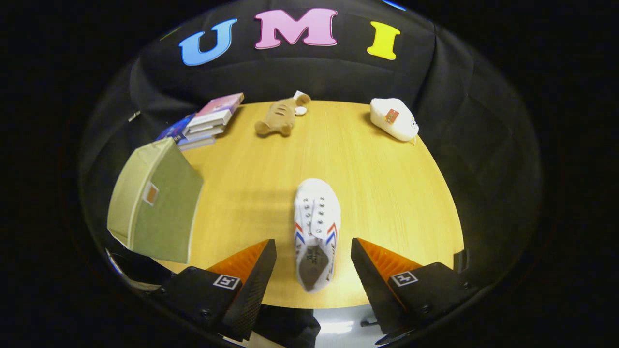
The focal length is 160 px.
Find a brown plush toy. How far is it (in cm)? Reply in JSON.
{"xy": [280, 117], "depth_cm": 43.1}
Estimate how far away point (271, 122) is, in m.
0.42
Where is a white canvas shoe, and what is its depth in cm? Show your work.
Pixel: (316, 226)
Edge pixels: (294, 236), (338, 236)
Size in the image = 338 − 294 = 44 px
Actual size ≈ 6.7 cm
Distance from the camera = focal length × actual size ÷ size in the image = 160 × 6.7 ÷ 44 = 24.4 cm
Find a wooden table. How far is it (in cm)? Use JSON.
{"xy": [386, 193], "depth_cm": 32.2}
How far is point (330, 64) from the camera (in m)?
0.50
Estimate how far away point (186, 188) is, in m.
0.28
